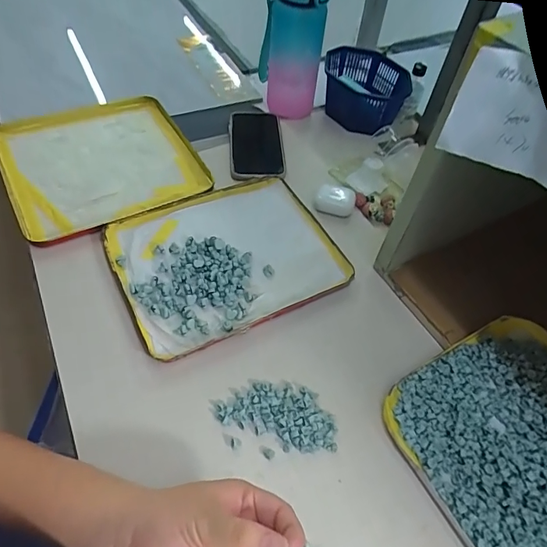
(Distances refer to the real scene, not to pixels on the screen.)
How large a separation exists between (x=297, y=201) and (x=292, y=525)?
0.397 m

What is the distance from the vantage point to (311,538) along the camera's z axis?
1.123ft

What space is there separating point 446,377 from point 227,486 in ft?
0.764

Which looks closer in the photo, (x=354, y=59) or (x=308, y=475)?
(x=308, y=475)

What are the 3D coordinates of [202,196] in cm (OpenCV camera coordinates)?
(-9.4, -10.2, 56.0)

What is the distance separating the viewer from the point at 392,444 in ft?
1.256

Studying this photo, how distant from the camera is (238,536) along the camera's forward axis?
10.17 inches

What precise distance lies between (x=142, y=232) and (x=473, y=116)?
1.289 ft

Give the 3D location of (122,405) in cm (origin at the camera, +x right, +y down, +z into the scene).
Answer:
(-13.8, 12.1, 38.7)

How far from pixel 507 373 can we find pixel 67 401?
41.8 cm

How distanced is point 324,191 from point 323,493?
365 mm

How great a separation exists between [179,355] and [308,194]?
340 mm

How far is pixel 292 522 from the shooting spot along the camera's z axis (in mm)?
276

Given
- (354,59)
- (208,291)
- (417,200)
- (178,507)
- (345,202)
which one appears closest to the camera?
(178,507)

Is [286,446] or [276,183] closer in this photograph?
[286,446]

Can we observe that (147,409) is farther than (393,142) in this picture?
No

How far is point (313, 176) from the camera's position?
2.257 ft

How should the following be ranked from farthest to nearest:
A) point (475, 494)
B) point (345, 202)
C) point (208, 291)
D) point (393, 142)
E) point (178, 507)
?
point (393, 142) > point (345, 202) > point (208, 291) > point (475, 494) > point (178, 507)

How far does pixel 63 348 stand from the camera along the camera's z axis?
0.432 metres

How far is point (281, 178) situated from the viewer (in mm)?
604

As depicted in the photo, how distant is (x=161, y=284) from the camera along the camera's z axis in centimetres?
46.6

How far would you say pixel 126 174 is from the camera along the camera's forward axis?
2.023 ft

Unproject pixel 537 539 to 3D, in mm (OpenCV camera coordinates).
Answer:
(210, 210, 335)
